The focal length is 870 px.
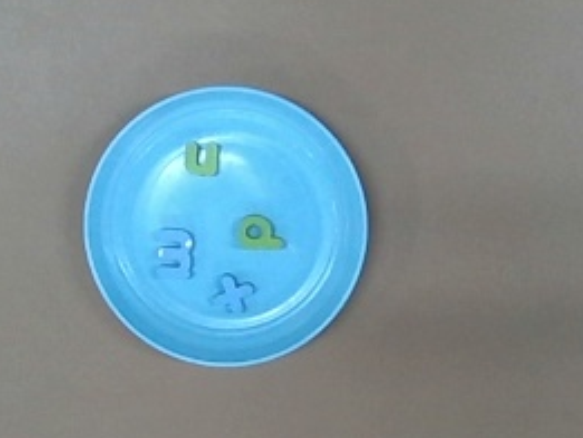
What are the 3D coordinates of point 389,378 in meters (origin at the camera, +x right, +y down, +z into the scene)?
(0.074, 0.121, 0.653)

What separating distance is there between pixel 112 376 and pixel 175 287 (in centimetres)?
8.5

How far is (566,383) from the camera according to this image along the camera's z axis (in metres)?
0.657

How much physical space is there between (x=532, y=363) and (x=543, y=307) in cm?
4.4

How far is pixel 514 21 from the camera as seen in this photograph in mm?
625

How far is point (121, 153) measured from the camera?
24.03 inches

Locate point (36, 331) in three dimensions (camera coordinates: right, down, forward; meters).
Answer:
(-0.190, 0.084, 0.643)

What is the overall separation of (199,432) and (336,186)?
0.213 m

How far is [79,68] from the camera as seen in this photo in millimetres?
621

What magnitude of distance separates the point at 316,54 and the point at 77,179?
19.6cm

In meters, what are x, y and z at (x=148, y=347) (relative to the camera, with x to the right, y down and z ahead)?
(-0.107, 0.096, 0.646)

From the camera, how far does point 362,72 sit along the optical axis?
0.627 m

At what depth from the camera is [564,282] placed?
2.126 ft

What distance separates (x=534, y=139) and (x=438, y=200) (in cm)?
8.3

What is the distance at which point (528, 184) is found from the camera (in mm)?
639

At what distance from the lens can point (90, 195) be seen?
604 millimetres

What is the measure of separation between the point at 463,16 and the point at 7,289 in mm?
388

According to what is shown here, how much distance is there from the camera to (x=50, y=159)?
2.062 feet
